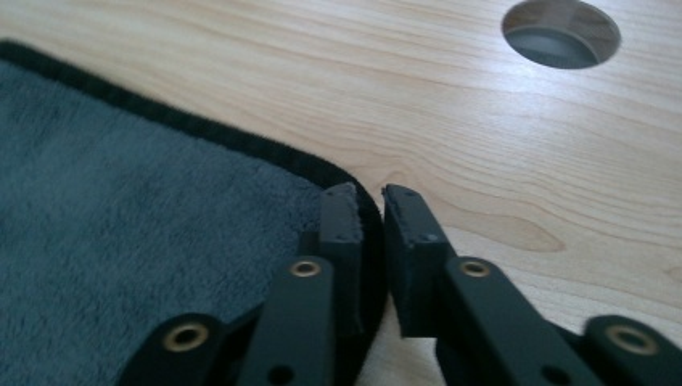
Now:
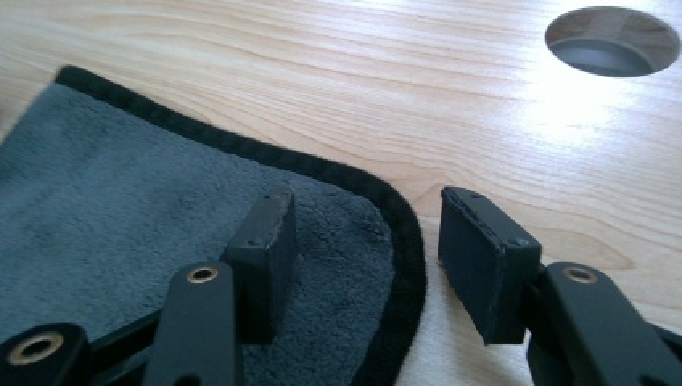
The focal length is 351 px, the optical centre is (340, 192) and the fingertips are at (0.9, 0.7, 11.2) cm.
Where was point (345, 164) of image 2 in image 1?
[312, 155]
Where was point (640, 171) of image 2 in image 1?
[577, 160]
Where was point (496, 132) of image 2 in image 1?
[452, 121]
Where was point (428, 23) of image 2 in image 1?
[391, 5]
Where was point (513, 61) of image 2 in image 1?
[471, 49]
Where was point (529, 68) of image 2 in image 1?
[485, 57]
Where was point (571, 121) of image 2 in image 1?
[520, 111]
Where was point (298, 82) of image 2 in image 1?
[259, 64]
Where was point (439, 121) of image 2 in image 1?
[399, 108]
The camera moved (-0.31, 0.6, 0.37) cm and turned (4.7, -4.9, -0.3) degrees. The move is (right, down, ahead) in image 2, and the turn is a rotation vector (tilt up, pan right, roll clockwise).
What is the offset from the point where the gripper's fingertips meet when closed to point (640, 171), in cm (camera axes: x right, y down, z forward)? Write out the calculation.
Same point in image 1: (577, 160)
Lens distortion: small
Corrected for the turn = (577, 160) rotated by (-4.7, 4.9, 0.3) degrees = (622, 189)
Disparity in x = 622 - 640 = -18 px
Pixels from centre = 622 - 340 = 282 px
Depth = (focal length · move right - pixels from centre · move ahead) / disparity = (351 · (-0.31) - 282 · 0.37) / (-18) = (-108.81 - 104.34) / (-18) = -213.15 / (-18) = 11.8 cm
Right of the camera = (x - centre x) · depth / focal length = (640 - 340) · 11.8 / 351 = 10.1 cm
Down from the camera = (y - centre y) · depth / focal length = (171 - 192) · 11.8 / 351 = -0.7 cm
Offset = (right, down, depth) - fingertips = (10.1, -0.7, 11.8) - (0.9, 0.7, 11.2) = (9.2, -1.4, 0.6) cm
Is that point where the fingertips would close? no
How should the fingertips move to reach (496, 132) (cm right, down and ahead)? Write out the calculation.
Same point in image 1: (452, 121)
Lens distortion: small
Corrected for the turn = (452, 121) rotated by (-4.7, 4.9, 0.3) degrees = (485, 149)
Disparity in y = 149 - 132 = 17 px
Pixels from centre = 149 - 192 = -43 px
Depth = (focal length · move down - pixels from centre · move ahead) / disparity = (351 · 0.6 - (-43) · 0.37) / 17 = (210.6 - (-15.91)) / 17 = 226.51 / 17 = 13.3 cm
Right of the camera = (x - centre x) · depth / focal length = (496 - 340) · 13.3 / 351 = 5.9 cm
Down from the camera = (y - centre y) · depth / focal length = (132 - 192) · 13.3 / 351 = -2.3 cm
Offset = (right, down, depth) - fingertips = (5.9, -2.3, 13.3) - (0.9, 0.7, 11.2) = (5.0, -3.0, 2.1) cm
Is that point where the fingertips would close? no
